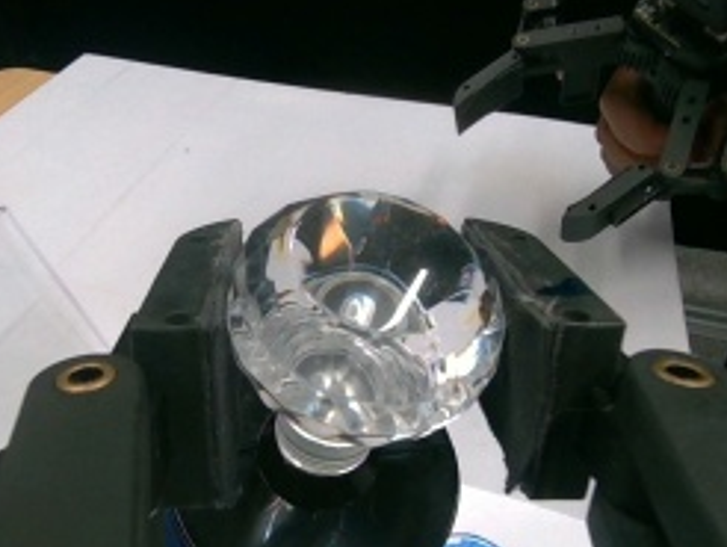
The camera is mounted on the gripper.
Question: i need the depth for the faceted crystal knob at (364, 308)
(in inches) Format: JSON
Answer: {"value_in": 4}

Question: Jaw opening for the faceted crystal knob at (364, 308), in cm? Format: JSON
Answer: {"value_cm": 4}

